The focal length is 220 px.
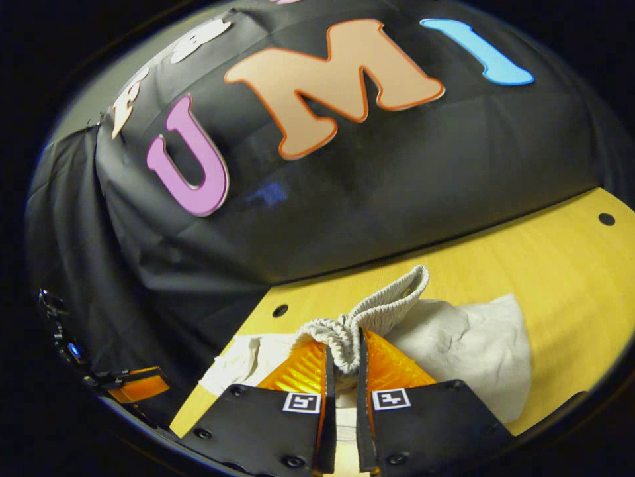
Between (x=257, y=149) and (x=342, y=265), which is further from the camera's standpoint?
(x=342, y=265)

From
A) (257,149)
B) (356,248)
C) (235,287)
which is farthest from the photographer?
(235,287)

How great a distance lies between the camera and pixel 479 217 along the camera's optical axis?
1.155 ft

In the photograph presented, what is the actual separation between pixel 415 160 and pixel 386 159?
54 mm

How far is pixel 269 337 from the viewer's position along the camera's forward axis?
436 mm

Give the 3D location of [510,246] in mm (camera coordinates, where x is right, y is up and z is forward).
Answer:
(378, -14, 292)

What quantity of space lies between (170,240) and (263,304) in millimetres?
386

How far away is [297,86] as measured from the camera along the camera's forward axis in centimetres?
31.4

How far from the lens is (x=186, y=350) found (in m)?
0.674

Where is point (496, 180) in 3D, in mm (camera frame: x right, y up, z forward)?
(349, 137, 296)

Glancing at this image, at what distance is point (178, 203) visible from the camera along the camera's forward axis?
1.608ft

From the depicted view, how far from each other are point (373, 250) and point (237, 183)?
358 mm

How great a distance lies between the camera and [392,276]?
17.26 inches

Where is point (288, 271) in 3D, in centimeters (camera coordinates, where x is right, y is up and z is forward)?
(-8.0, -10.3, 57.5)

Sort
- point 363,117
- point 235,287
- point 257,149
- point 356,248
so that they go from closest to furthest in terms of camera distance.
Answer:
point 363,117 → point 257,149 → point 356,248 → point 235,287

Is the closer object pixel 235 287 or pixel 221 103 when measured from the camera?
pixel 221 103

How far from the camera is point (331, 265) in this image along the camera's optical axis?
0.533m

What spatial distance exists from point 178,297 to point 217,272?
0.742ft

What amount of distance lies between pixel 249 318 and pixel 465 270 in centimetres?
59.0

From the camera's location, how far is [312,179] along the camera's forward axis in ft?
1.364

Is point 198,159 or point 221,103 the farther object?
point 198,159

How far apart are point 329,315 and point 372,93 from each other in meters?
0.513

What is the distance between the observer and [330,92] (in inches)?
12.30
